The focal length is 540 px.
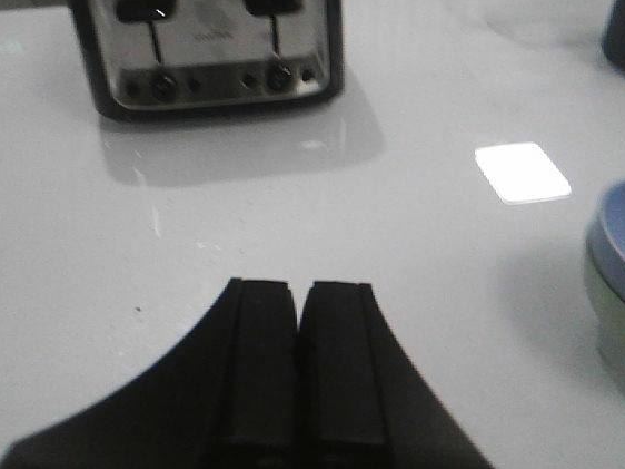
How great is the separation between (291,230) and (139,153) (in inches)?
7.53

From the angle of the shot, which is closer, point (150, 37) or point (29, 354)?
point (29, 354)

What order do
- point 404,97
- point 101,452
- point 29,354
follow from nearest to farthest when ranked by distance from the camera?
1. point 101,452
2. point 29,354
3. point 404,97

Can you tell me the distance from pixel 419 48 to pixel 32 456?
72.3 centimetres

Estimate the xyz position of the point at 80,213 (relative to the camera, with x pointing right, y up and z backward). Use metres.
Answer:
(-0.200, 0.018, -0.469)

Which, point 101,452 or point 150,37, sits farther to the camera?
point 150,37

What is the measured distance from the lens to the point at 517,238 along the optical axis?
0.44 metres

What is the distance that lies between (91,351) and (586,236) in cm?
33.0

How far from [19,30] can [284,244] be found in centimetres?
58.5

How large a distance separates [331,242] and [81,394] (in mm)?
208

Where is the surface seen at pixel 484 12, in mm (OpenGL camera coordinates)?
(251, 323, -787)

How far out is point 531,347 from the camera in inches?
14.59

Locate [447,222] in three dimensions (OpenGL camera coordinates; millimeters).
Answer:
(113, 10, -460)

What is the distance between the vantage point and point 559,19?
2.532ft

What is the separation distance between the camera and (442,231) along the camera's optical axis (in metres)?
0.45

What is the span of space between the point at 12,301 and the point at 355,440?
1.290 ft

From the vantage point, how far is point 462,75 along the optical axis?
0.65 metres

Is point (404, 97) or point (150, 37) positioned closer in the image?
point (150, 37)

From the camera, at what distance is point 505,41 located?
718 mm

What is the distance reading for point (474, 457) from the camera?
0.07 meters

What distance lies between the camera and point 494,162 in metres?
0.52

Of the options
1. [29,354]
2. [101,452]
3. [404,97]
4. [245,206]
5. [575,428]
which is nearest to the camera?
[101,452]

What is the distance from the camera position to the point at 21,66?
2.216 feet
